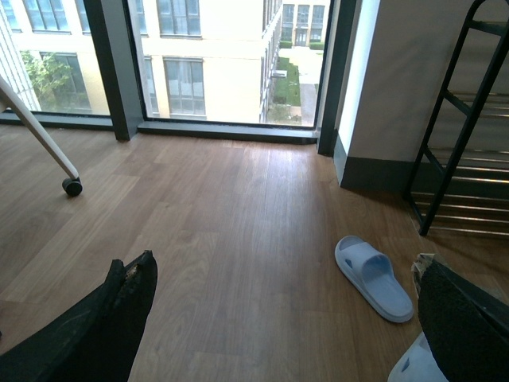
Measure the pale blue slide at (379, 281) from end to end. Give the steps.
True size ~ 23.6 cm
Opposite edges: (342, 239), (410, 317)
Size in the image = sqrt((410 - 342)**2 + (317 - 239)**2) = 103 px
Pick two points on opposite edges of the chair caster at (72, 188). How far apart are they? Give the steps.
True size ~ 6.3 cm
Opposite edges: (69, 178), (75, 196)
Size in the image = sqrt((75 - 69)**2 + (196 - 178)**2) = 19 px
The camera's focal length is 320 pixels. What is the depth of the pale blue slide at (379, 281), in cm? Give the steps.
Depth = focal length * true size / size in the image = 320 * 23.6 / 103 = 73.3 cm
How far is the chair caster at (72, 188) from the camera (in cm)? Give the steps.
Depth = focal length * true size / size in the image = 320 * 6.3 / 19 = 106.1 cm
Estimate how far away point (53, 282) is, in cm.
76.1
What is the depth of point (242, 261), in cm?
81.7
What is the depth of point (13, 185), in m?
1.136
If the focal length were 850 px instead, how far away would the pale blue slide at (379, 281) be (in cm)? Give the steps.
Depth = focal length * true size / size in the image = 850 * 23.6 / 103 = 194.8 cm
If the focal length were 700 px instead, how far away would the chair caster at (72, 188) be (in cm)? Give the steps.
Depth = focal length * true size / size in the image = 700 * 6.3 / 19 = 232.1 cm
